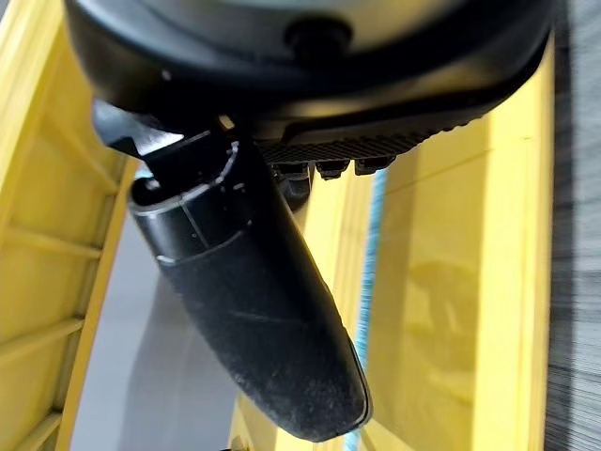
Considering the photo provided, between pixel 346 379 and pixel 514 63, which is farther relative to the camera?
pixel 346 379

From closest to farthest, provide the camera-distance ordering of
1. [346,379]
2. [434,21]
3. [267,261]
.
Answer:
[434,21] → [267,261] → [346,379]

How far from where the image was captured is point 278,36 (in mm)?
48

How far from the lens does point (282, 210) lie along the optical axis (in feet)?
0.226

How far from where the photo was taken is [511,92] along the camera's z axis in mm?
61

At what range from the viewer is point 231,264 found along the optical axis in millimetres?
66

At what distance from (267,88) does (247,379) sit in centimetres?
7.2

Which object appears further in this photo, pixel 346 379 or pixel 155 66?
pixel 346 379

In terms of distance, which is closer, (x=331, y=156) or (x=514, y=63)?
(x=514, y=63)

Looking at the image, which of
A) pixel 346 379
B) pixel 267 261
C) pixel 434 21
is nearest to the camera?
pixel 434 21

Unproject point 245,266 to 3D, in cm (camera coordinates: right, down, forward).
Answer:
(-1.3, 0.8, 6.7)

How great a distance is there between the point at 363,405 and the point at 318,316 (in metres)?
0.043

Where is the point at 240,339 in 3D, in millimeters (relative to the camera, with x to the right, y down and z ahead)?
(-15, 28, 73)

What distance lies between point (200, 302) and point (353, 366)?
5.4 centimetres

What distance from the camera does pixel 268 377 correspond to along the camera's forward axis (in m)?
0.079

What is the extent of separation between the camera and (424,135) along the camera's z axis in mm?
71

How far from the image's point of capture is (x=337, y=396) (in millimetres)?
87

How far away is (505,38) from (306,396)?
9.7cm

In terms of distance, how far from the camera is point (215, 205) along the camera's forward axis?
6.0 cm

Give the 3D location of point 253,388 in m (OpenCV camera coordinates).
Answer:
(-0.013, 0.044, 0.079)

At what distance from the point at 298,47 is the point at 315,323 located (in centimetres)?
6.3

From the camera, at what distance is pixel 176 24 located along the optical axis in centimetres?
4.5
